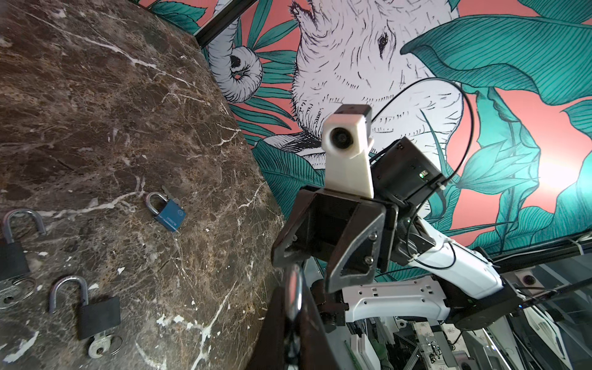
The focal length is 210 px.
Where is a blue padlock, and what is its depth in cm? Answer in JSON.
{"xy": [171, 216], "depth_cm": 32.3}
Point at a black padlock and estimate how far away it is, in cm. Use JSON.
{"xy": [99, 316], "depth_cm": 21.2}
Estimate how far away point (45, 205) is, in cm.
21.7
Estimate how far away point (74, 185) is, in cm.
24.4
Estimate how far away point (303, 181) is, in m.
0.736
